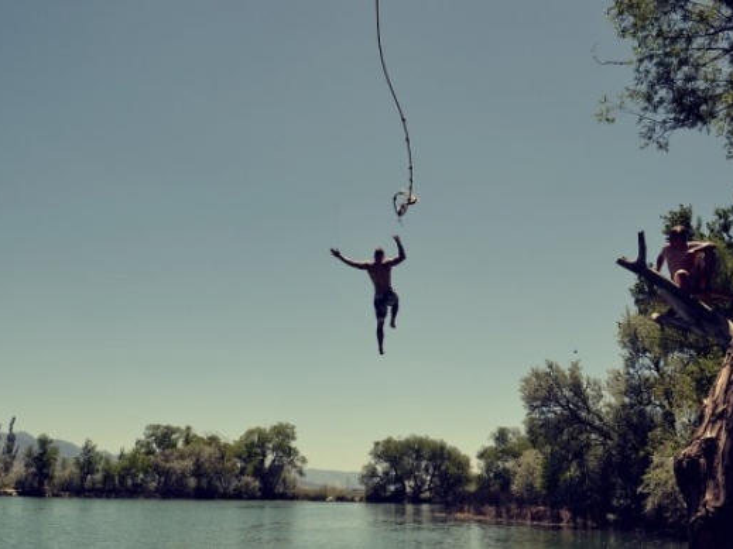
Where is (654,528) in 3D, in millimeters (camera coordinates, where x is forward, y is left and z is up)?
(49684, -20002, -17671)

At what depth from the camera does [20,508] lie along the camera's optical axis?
233 feet

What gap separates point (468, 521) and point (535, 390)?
1829 cm

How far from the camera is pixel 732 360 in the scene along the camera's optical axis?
16.6 feet

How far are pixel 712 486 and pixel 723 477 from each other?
0.13 m

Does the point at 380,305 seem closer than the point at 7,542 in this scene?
Yes

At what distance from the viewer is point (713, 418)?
5.00 metres

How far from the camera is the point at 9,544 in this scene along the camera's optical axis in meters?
38.5

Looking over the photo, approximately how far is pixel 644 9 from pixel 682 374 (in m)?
22.8

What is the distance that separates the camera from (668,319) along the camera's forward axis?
7.05 m

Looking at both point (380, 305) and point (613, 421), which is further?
point (613, 421)

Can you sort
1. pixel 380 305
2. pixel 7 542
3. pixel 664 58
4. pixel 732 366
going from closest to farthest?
pixel 732 366 < pixel 380 305 < pixel 664 58 < pixel 7 542

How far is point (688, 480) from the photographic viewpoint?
511 cm

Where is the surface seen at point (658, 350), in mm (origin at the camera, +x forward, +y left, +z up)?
(41078, -16778, -4382)

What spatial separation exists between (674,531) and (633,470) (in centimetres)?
477

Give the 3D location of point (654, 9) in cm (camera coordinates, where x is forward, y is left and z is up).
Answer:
(1410, -568, 524)

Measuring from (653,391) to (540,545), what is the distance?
12789 millimetres

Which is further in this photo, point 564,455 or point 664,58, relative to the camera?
point 564,455

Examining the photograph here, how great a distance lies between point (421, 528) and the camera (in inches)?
2184

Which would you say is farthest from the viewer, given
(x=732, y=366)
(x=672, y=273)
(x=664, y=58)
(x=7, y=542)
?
(x=7, y=542)

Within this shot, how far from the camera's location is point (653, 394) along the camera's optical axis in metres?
46.9

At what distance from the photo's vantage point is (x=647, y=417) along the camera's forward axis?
48623 mm

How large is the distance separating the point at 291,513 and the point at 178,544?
39.9m
